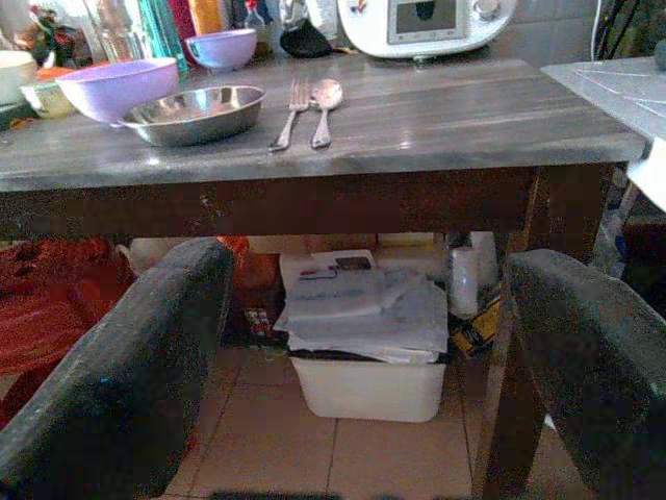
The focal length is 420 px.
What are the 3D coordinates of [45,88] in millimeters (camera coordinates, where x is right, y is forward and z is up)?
(-427, 626, 232)

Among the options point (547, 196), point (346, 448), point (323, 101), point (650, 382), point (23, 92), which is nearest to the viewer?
point (650, 382)

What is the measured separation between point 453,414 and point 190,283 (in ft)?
3.21

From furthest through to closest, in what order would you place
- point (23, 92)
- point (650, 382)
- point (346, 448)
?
point (346, 448) > point (23, 92) > point (650, 382)

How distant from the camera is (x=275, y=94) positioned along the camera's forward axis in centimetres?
59.2

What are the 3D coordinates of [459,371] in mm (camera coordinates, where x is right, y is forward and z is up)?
(306, 1032, -308)

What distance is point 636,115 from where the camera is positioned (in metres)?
0.38

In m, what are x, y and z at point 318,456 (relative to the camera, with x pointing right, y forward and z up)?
(-0.032, 0.889, -0.446)

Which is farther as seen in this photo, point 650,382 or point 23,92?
point 23,92

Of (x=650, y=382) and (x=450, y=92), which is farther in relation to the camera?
(x=450, y=92)

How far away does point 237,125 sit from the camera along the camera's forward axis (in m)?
0.43

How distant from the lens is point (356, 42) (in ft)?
2.24

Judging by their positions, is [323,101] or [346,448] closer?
[323,101]

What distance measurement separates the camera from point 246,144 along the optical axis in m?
0.42

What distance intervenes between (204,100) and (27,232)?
24.9cm

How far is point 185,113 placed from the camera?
1.644 feet

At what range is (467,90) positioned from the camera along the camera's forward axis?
0.51m

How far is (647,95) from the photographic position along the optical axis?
42.2 cm

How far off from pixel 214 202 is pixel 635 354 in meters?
0.39

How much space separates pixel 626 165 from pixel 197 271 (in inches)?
14.88

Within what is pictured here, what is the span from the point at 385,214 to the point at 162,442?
34.8cm

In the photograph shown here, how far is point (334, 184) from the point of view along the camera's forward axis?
0.38 meters

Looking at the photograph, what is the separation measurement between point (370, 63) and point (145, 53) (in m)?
0.38
